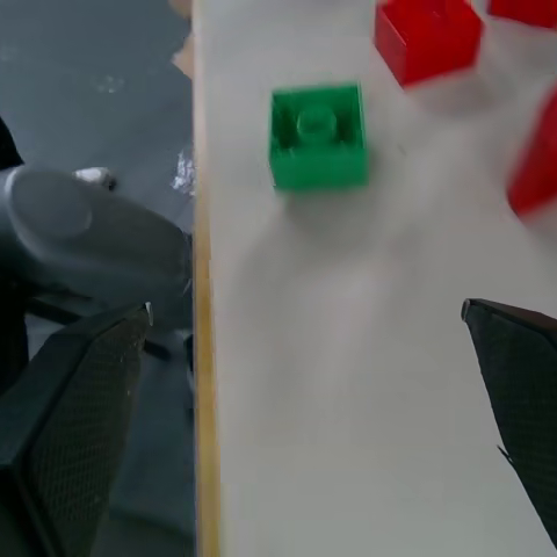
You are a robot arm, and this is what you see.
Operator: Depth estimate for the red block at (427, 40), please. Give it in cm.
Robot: 18.1 cm
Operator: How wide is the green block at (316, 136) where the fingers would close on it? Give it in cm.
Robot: 3.4 cm
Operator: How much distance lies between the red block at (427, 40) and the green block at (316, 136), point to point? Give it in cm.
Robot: 6.7 cm
